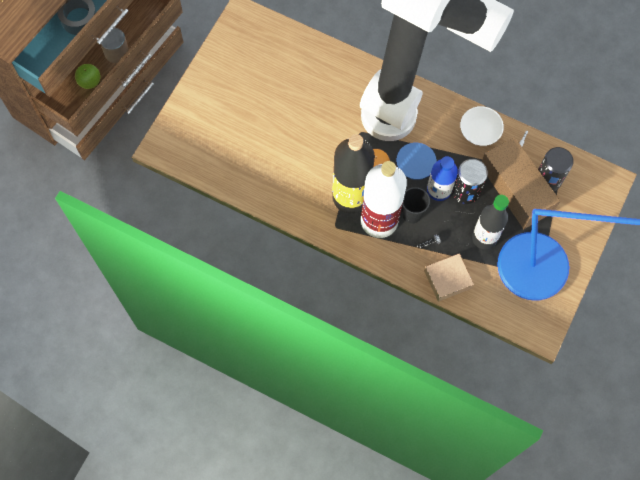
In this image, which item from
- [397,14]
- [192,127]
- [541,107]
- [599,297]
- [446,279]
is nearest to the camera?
[397,14]

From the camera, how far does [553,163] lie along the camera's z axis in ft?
7.74

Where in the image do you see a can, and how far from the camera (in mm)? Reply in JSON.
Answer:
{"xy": [556, 166], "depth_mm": 2356}

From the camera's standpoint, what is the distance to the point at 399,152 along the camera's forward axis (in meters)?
2.49

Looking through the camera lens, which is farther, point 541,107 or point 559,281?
point 541,107

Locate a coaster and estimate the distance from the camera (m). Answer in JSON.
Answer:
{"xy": [416, 160], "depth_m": 2.488}

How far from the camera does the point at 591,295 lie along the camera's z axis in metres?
3.30

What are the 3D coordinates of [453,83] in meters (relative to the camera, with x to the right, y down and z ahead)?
(0.458, -0.537, 3.552)

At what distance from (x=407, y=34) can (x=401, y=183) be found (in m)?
0.31

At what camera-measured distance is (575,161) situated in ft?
8.19

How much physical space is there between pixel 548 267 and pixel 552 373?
0.92m

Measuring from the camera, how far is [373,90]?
2.40 m

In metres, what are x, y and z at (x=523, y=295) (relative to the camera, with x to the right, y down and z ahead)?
(0.465, 0.127, 2.364)

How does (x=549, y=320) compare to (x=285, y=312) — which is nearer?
(x=285, y=312)

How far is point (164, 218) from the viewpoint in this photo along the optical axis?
338.0 centimetres

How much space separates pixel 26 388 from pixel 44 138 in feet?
2.77

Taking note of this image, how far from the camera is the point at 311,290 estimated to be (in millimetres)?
3301

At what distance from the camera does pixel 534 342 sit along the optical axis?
7.694 ft

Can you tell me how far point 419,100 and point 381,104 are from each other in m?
0.11
